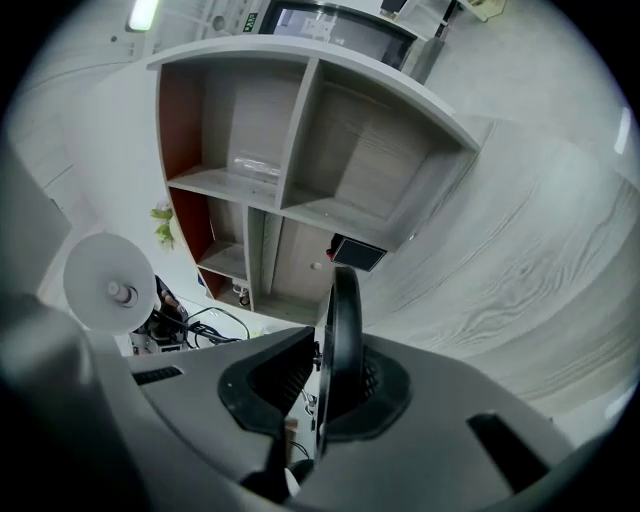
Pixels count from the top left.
[request] is the lamp located at (x=340, y=350) more distant from the lens than pixel (x=269, y=272)
Yes or no?
[reply] No
[request] For this image, determine the depth of pixel (x=312, y=233).
[reply] 19.2 in
[request] whether pixel (x=317, y=281) is farther from the viewer than pixel (x=216, y=208)
Yes or no?
[reply] Yes
[request] What depth would a depth sensor at the camera report for pixel (x=349, y=165)?
[reply] 12.6 in
[request] How far does the camera sit from pixel (x=449, y=273)?
[reply] 7.2 in
[request] Camera distance of pixel (x=440, y=177)?
[reply] 9.1 in
